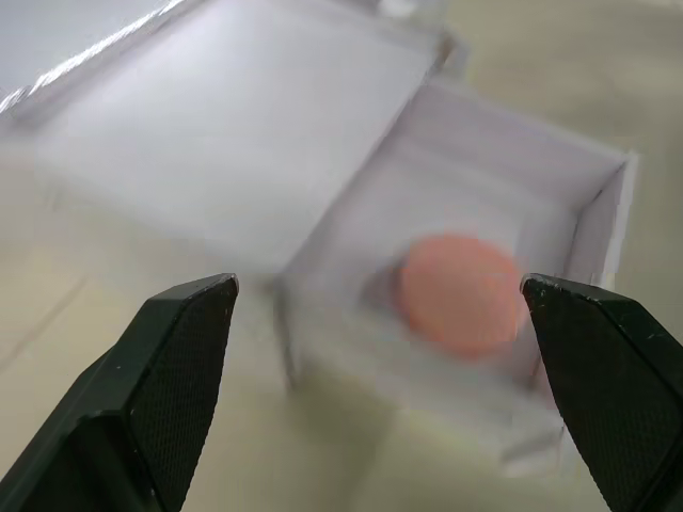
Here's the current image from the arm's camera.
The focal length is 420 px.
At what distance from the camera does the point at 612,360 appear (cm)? 6.8 cm
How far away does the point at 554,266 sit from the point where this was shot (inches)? 7.8 in
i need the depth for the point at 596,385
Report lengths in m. 0.072 m
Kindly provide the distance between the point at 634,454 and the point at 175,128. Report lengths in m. 0.173 m
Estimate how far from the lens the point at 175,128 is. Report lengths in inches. 6.6 in
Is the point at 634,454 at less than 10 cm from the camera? yes
